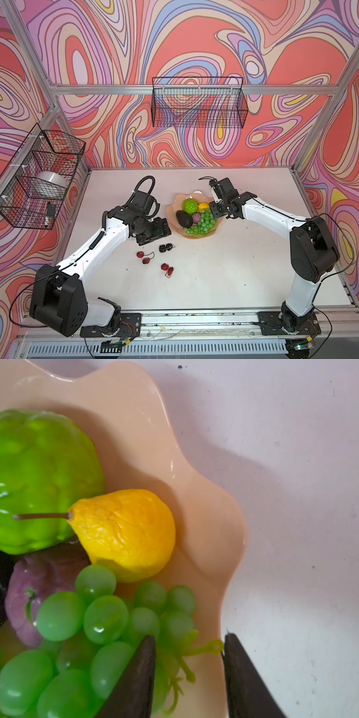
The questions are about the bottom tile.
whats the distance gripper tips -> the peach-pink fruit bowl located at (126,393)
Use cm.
~12.7 cm
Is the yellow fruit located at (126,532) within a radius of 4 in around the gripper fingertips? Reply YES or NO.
YES
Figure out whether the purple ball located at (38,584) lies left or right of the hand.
Left
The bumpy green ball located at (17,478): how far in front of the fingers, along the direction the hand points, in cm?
~3.4 cm
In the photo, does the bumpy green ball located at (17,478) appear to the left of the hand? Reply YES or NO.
YES
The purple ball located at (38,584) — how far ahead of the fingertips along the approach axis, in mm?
~27 mm
